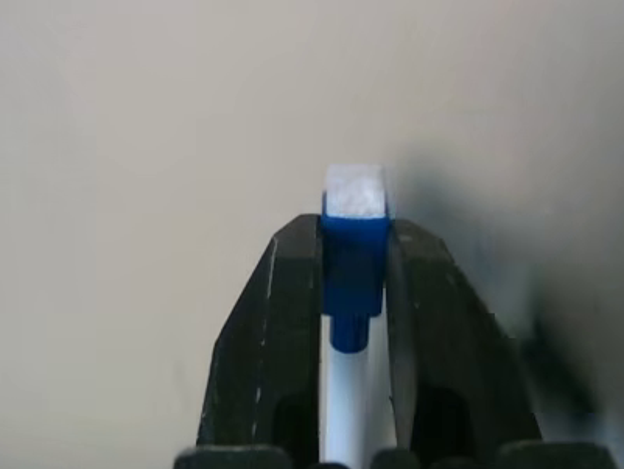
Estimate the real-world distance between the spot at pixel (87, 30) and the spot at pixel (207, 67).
About 3.4 cm.
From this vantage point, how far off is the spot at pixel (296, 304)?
About 9.5 cm.
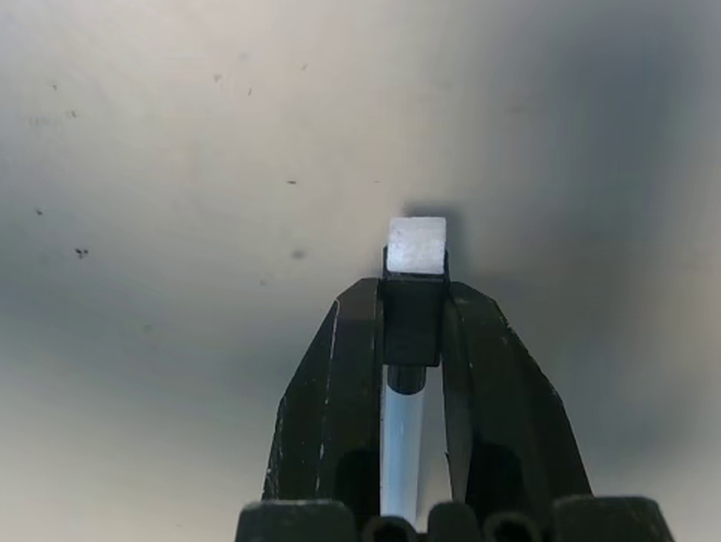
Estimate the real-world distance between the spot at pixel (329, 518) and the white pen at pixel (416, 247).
About 6.5 cm.
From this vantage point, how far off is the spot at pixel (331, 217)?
About 11.9 cm.
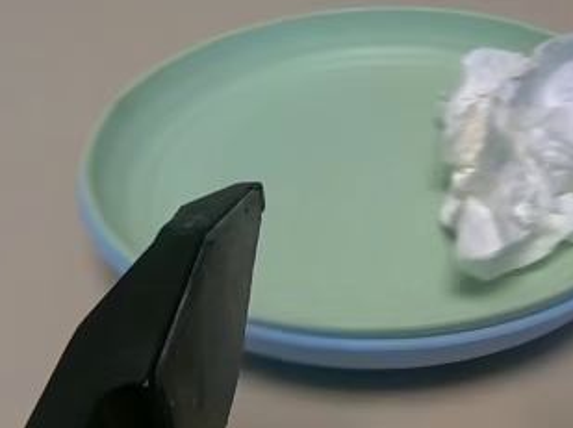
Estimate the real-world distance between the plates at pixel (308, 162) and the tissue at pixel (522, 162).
About 8.9 cm.
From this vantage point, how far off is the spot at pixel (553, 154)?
About 19.6 cm.
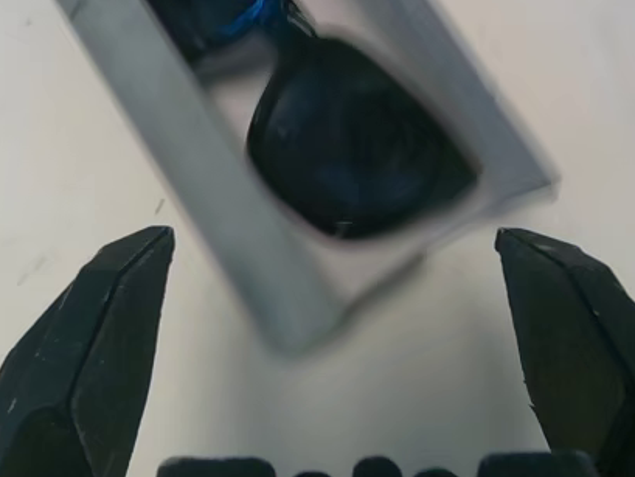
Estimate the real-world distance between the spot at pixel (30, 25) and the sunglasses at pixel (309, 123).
About 10.1 cm.
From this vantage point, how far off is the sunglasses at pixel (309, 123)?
About 17.1 cm.
